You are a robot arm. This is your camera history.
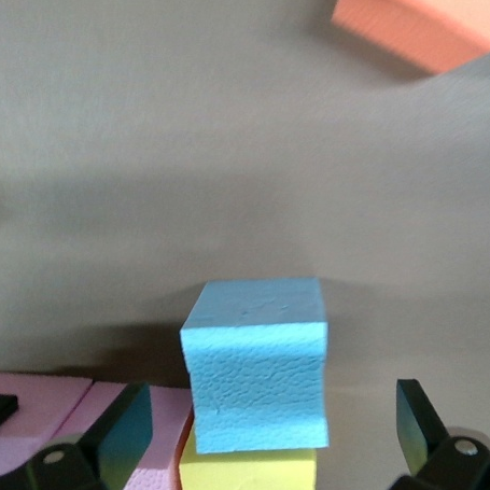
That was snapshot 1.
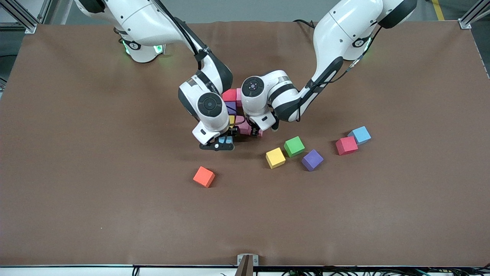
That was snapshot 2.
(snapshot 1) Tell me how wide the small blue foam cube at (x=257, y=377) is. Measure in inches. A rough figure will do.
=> approx. 2 inches
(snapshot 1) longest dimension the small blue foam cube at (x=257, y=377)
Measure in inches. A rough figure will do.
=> approx. 3 inches
